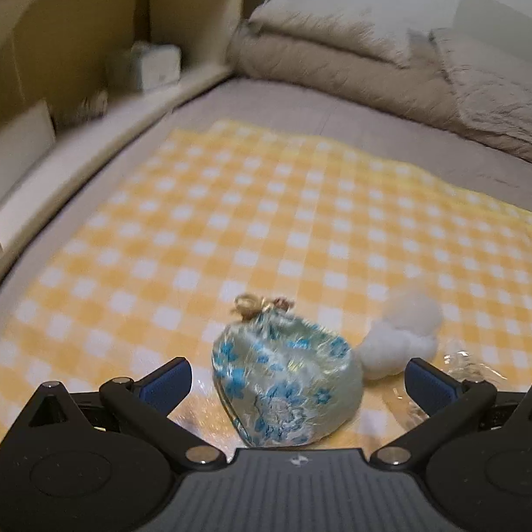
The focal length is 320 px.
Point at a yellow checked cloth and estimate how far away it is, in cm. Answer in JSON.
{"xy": [237, 208], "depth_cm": 31.9}
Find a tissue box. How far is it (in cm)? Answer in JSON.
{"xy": [143, 67], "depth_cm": 43.2}
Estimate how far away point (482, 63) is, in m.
0.58
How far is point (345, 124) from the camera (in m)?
0.52
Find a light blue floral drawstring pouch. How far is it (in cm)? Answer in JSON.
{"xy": [288, 378], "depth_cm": 17.4}
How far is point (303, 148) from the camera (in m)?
0.42
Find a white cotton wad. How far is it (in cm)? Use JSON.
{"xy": [406, 331], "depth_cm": 21.4}
